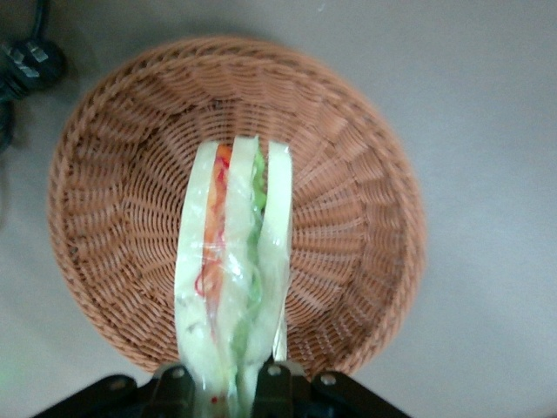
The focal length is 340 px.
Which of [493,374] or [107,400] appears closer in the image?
[107,400]

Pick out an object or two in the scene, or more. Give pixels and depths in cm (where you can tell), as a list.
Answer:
- clear-wrapped wedge sandwich [234,261]
- round reddish-brown wicker basket [348,157]: 25.9 cm

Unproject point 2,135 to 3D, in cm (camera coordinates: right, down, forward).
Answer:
(-25.1, -7.0, 30.3)

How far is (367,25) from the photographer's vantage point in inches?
9.71

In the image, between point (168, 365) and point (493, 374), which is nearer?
point (168, 365)

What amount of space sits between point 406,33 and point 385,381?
317mm

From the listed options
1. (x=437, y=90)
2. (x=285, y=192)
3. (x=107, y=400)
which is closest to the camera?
(x=107, y=400)

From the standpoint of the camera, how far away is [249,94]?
253 millimetres

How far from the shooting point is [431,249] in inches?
11.47

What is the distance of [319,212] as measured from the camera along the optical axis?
0.28 m

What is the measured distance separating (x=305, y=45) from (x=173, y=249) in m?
0.21

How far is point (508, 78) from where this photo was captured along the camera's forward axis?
0.24 metres

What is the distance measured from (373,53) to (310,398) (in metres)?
0.24

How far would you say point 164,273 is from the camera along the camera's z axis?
1.043ft

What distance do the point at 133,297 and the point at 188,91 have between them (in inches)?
7.68

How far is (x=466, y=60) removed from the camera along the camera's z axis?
24.5 cm

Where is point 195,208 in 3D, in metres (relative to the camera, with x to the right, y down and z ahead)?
(-0.033, -0.002, 0.129)

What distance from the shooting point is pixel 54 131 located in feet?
1.00
